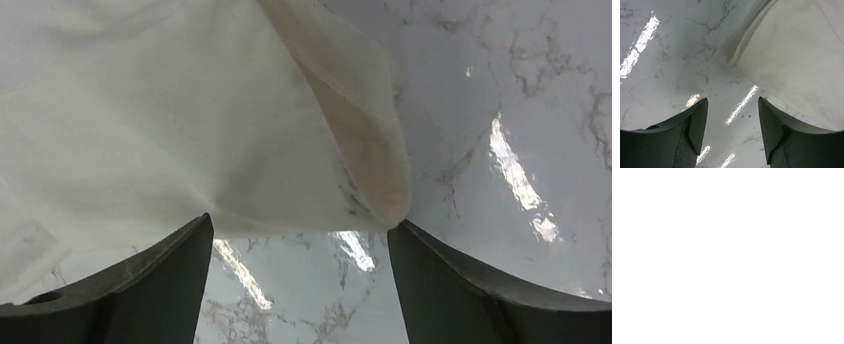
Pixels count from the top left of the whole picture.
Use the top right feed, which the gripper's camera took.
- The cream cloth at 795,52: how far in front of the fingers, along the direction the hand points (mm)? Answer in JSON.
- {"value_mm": 71}
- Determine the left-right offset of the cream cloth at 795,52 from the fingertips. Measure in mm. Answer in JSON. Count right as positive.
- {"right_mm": 85}
